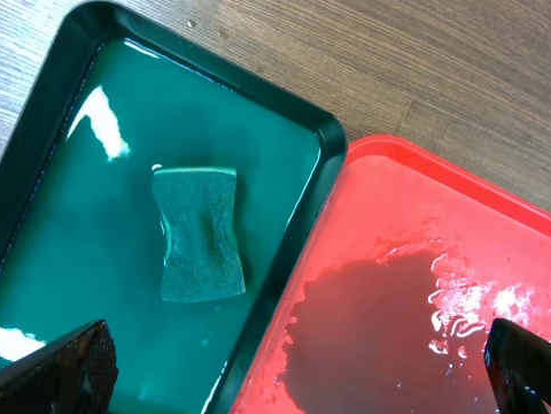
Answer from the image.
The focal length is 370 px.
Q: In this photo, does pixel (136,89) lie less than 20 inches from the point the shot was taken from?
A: yes
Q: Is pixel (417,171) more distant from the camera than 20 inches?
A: no
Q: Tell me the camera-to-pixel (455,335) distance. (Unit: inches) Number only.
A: 12.2
